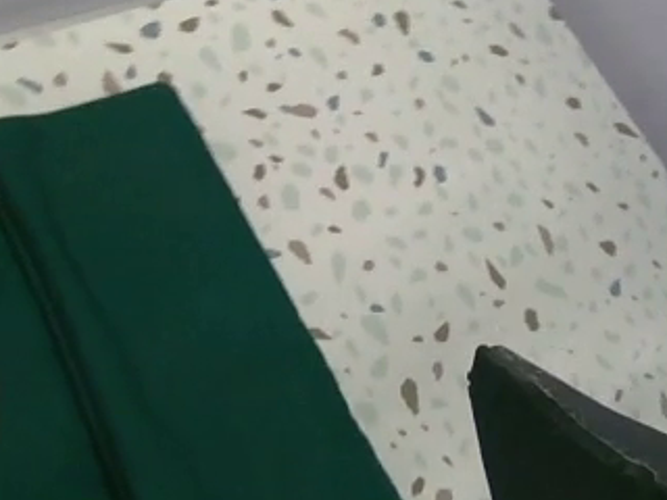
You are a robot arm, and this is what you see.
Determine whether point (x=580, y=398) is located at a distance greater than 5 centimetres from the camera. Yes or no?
Yes
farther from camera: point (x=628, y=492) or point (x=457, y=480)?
Point (x=457, y=480)
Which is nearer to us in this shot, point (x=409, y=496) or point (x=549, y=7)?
Point (x=409, y=496)
